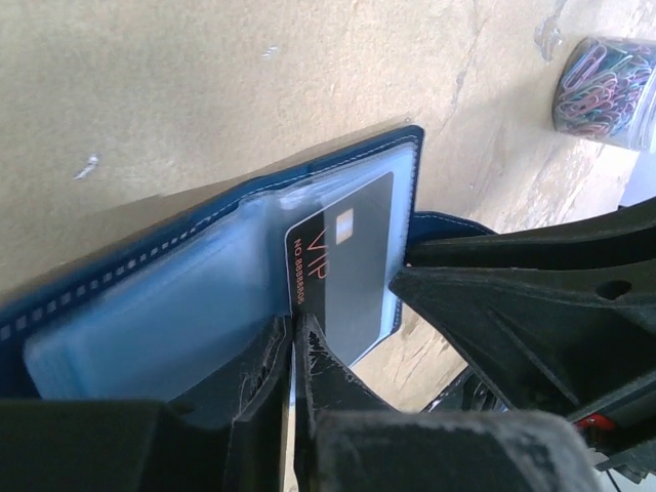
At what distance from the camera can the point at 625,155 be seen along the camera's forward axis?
47.9 cm

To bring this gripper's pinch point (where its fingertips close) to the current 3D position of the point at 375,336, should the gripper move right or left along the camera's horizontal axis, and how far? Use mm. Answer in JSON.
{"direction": "right", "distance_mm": 32}

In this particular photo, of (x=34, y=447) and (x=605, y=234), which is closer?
(x=34, y=447)

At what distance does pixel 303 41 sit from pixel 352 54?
2.0 cm

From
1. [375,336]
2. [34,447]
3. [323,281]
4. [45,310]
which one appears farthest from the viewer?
[375,336]

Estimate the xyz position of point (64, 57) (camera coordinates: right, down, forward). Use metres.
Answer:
(-0.051, -0.036, 0.084)

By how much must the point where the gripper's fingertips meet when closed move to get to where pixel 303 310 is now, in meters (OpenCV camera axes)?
(0.003, -0.005, 0.001)

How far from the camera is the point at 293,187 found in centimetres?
13.3

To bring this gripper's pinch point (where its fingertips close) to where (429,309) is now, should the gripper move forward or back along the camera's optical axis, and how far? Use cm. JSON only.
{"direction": "forward", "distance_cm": 3.2}

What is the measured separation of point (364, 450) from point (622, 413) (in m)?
0.159

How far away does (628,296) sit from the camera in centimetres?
12.7

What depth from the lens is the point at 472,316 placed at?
0.171m

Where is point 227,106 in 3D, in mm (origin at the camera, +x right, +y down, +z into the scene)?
(-26, -36, 113)

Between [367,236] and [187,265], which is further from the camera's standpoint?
[367,236]

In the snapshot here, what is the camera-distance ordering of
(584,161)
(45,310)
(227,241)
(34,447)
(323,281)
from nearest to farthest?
1. (34,447)
2. (45,310)
3. (227,241)
4. (323,281)
5. (584,161)

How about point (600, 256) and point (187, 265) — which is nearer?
point (187, 265)

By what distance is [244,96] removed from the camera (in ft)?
0.381

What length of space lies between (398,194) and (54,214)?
0.374ft

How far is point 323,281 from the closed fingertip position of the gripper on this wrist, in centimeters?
1.8

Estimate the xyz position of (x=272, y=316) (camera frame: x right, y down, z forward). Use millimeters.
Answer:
(-18, 23, 143)

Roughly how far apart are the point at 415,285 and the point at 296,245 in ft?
0.209

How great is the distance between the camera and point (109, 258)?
10.4cm

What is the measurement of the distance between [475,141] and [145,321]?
0.575ft

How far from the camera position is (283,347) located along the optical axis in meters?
0.110

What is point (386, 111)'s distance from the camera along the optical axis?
160mm

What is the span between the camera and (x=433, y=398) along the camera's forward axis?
1.093 ft

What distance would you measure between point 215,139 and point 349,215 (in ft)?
0.174
